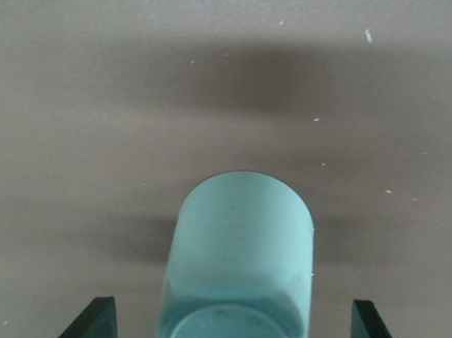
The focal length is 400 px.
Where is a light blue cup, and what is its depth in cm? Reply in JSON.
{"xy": [235, 309], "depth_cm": 13.5}
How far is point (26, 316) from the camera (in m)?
0.242
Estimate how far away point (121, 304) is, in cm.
23.8
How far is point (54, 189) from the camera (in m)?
0.212
